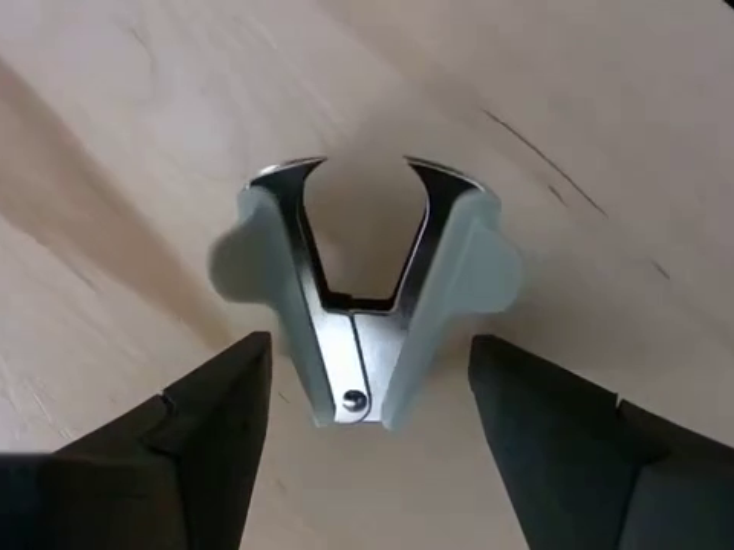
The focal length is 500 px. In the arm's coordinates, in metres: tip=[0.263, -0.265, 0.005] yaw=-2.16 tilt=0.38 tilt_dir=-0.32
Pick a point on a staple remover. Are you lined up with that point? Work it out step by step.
Staple remover: pixel (344, 355)
Where the gripper would land: (376, 365)
Offset right in the picture ~ -0.006 m
Offset up in the picture ~ 0.004 m
Picture right, in the arm's axes = (cos(yaw), sin(yaw)) = (cos(-2.16), sin(-2.16)) = (-0.556, -0.831)
Picture up, in the arm's axes = (-sin(yaw), cos(yaw)) = (0.831, -0.556)
Move = offset right * picture right + offset up * picture up = -0.006 * (-0.556, -0.831) + 0.004 * (0.831, -0.556) = (0.007, 0.003) m
Target = tip + move = (0.263, -0.265) + (0.007, 0.003) = (0.270, -0.262) m
Distance to move = sqrt(0.007**2 + 0.003**2) = 0.008 m
Lined up (within 0.02 m)? 0.008 < 0.02, so yes
